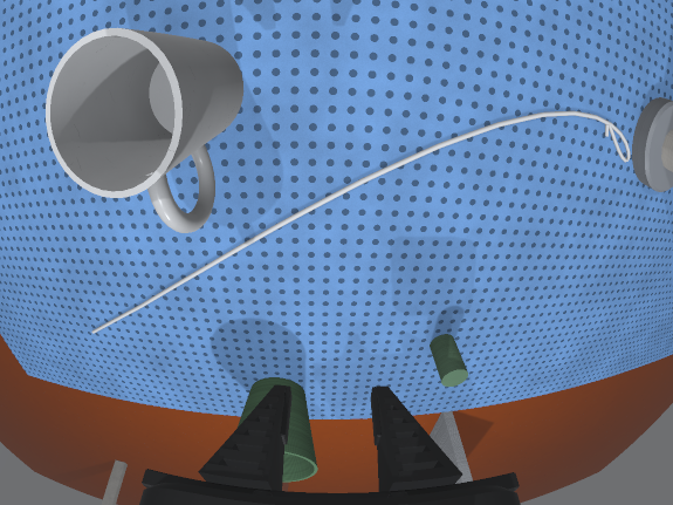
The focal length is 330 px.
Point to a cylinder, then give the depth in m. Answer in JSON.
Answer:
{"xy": [448, 360], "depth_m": 0.274}

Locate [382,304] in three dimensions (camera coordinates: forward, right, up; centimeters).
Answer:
(27.7, 3.8, -4.3)

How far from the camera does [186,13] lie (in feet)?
0.51

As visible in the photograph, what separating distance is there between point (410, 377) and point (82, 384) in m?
0.43

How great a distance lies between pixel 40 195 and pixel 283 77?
23.3 centimetres

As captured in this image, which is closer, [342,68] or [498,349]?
[342,68]

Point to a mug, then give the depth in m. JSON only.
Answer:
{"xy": [135, 115], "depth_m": 0.162}

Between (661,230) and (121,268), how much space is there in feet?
1.84

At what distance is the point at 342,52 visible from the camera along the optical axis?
176 mm

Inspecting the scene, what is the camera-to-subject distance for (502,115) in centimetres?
19.7

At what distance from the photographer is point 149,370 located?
0.32 m

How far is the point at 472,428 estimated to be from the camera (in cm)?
166.4

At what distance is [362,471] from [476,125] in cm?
228.6

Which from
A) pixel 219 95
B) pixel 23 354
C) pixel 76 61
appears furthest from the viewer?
pixel 23 354

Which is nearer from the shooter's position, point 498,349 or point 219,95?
point 219,95

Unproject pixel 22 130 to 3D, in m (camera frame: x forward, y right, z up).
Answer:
(0.175, -0.259, 0.099)

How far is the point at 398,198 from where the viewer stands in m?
0.23

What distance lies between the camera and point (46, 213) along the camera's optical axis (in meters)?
0.21

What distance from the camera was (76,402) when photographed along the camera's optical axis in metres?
1.48
